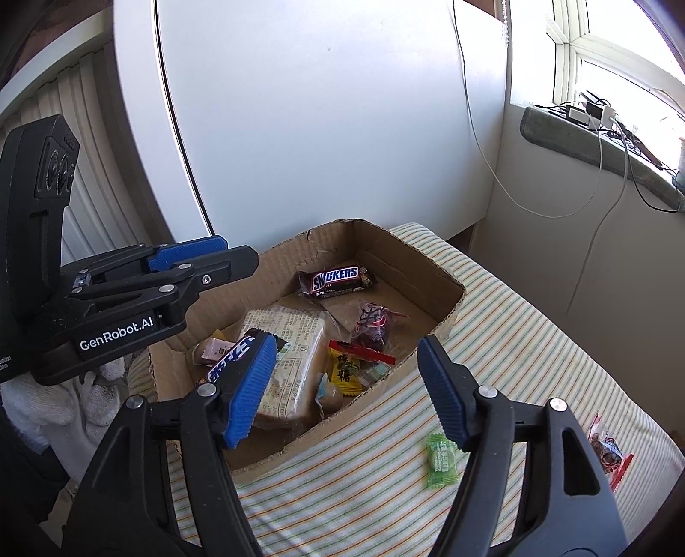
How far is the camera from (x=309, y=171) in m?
0.288

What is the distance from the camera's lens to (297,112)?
0.779 feet

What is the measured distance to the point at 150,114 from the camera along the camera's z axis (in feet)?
0.490

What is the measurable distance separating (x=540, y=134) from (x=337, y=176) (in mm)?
460

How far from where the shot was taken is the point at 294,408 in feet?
0.511

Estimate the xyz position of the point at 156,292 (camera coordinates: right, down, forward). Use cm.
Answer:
(-7.2, 0.8, 8.2)

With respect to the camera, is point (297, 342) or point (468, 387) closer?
point (468, 387)

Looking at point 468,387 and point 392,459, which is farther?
point 392,459

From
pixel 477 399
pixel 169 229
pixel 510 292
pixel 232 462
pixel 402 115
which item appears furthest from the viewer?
pixel 402 115

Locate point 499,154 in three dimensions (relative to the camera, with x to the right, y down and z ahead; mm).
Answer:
(369, -275, 499)

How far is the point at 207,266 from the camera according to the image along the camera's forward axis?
12.3 cm

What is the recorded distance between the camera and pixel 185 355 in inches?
9.25

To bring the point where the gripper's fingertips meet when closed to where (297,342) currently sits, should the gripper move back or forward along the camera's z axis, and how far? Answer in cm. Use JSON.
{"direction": "forward", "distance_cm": 7.0}

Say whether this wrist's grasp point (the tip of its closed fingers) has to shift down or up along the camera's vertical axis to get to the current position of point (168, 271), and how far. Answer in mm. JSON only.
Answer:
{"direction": "up", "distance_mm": 36}

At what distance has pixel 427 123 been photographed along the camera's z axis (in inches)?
13.49

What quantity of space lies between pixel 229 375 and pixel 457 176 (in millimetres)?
508

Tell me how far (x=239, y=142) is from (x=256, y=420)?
245 millimetres

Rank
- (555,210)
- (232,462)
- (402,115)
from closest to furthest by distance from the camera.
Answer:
(232,462)
(402,115)
(555,210)

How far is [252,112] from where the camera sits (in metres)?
0.212

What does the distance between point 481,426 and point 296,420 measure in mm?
134

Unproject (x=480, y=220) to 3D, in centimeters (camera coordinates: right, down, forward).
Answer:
(37.5, -13.6, 64.5)

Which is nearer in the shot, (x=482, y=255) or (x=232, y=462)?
(x=232, y=462)

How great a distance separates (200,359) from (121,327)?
0.564 feet

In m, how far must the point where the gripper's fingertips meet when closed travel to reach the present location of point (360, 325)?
0.081

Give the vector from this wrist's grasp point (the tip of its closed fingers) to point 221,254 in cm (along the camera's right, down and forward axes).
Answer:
(-6.8, -4.5, 0.4)

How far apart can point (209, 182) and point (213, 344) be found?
15.3 cm

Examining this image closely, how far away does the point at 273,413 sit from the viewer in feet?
0.521
